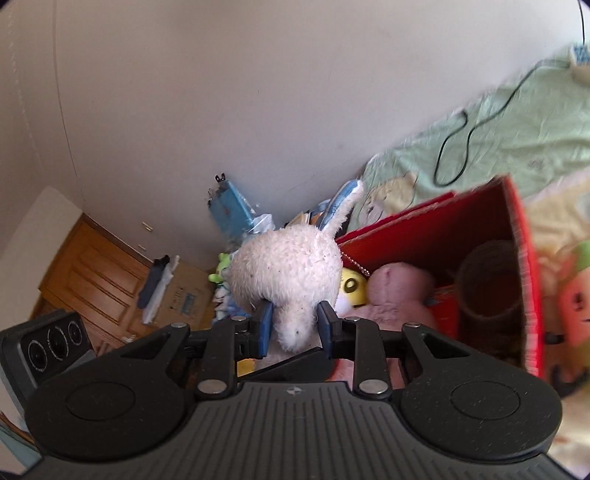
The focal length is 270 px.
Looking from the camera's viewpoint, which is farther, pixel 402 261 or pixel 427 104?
pixel 427 104

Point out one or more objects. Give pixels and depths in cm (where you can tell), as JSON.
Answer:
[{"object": "blue-lined ear", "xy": [341, 205]}, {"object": "pink plush toy", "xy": [398, 292], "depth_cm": 24.5}, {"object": "brown cylindrical container", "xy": [490, 284], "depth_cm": 23.4}, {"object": "yellow plush tiger", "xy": [352, 288], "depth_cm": 30.2}, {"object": "green-and-orange plush toy", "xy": [575, 292]}, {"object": "pale green cartoon-print bedsheet", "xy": [516, 122], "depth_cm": 30.5}]

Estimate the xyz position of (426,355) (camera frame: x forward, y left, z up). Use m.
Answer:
(0.066, -0.037, -0.033)

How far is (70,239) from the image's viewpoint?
194.9 cm

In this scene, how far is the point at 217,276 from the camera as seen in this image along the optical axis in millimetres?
1108

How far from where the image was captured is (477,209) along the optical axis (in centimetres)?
19.4

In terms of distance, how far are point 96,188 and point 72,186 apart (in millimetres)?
478

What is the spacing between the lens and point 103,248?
6.989ft

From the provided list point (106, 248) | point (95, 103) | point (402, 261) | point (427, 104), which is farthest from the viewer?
point (106, 248)

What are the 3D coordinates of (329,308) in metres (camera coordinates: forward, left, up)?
(0.121, -0.015, -0.032)

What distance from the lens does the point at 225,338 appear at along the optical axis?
0.263 ft

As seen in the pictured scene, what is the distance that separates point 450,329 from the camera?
216 millimetres

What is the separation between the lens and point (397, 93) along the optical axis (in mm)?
500

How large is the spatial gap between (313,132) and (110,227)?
2.147 m

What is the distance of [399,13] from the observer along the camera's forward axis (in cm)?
35.3

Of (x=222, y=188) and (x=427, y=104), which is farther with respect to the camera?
(x=222, y=188)

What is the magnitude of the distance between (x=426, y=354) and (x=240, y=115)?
2.475ft

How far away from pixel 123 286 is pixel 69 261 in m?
0.613
